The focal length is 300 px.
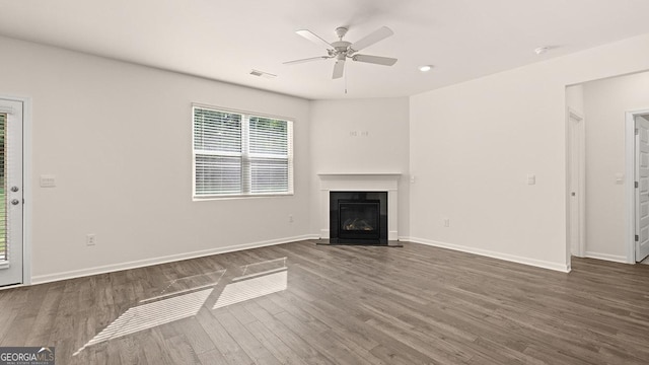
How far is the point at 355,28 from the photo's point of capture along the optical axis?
2.99 meters

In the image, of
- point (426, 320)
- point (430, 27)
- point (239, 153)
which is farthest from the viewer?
point (239, 153)

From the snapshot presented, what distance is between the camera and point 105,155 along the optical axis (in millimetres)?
3723

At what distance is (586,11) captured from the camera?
8.76 feet

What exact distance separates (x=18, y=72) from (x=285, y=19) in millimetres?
2969

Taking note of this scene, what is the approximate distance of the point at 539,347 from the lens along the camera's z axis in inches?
80.8

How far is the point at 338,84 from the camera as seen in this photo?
4.80m

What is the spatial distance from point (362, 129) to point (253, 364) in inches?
178

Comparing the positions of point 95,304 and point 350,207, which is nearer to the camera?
point 95,304

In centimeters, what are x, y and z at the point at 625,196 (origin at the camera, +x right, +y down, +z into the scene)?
(415, 19, 414)

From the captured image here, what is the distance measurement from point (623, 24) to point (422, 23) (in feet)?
6.42

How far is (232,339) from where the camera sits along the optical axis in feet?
7.14

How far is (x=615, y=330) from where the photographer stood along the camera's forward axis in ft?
7.48

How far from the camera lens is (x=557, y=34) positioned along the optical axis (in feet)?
10.2

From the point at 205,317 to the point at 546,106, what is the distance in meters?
4.61

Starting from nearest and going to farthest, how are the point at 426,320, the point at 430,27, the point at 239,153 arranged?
the point at 426,320 < the point at 430,27 < the point at 239,153

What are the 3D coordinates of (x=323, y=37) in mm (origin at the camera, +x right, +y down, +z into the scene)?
(-5, -1550, 3191)

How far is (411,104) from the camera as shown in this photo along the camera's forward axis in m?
5.56

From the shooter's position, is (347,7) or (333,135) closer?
(347,7)

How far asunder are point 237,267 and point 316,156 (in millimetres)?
2650

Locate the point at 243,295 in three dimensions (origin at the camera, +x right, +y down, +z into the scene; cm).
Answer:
(-80, 113, 298)

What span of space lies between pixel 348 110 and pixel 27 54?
442 centimetres

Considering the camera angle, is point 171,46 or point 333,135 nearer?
point 171,46
